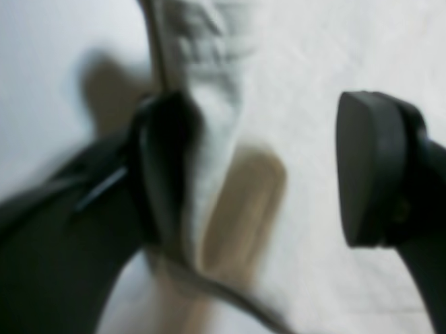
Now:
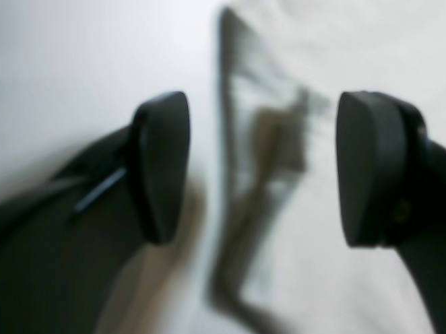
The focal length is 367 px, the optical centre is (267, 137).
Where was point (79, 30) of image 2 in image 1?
out of view
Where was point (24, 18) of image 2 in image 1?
out of view
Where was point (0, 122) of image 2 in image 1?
out of view
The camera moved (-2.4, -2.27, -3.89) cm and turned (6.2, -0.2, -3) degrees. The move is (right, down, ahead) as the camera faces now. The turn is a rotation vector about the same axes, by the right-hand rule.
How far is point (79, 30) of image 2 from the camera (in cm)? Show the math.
Same point in image 1: out of view, so can't triangulate
Estimated depth ~ 12.3 cm
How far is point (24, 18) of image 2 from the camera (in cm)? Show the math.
Same point in image 1: out of view, so can't triangulate
Estimated depth ~ 11.5 cm
